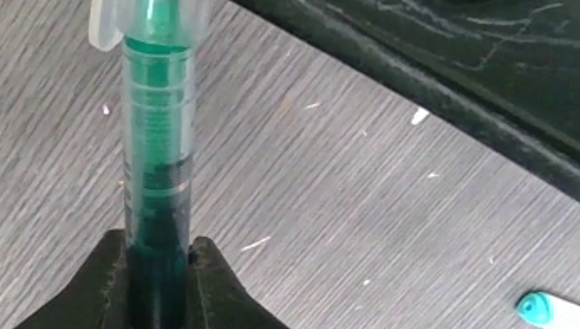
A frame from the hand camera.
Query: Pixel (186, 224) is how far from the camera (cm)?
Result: 10.7 centimetres
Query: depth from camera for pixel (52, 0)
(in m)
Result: 0.160 metres
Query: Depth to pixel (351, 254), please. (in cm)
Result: 24.8 centimetres
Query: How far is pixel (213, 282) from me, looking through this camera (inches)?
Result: 4.4 inches
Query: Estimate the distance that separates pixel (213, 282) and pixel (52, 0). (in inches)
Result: 3.4 inches
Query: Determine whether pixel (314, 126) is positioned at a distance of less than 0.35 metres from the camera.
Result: yes
